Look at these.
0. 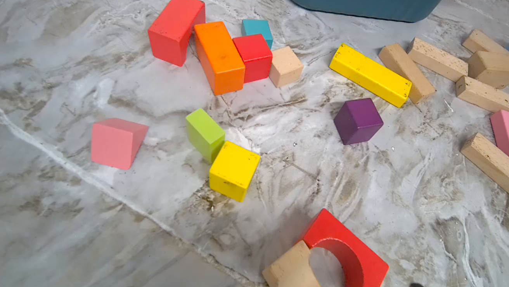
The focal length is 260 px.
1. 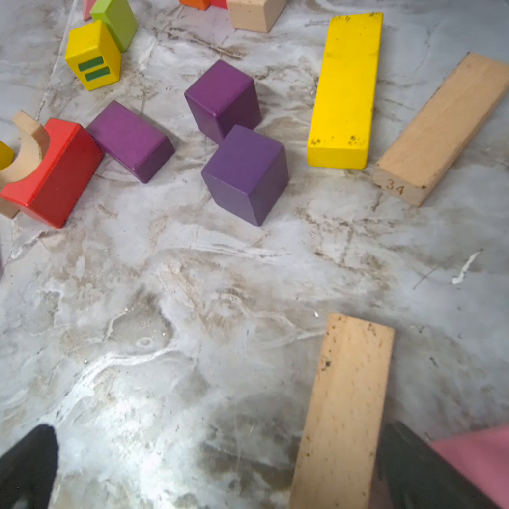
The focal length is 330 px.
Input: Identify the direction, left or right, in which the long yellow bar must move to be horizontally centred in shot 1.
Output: left
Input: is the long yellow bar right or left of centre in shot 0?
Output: right
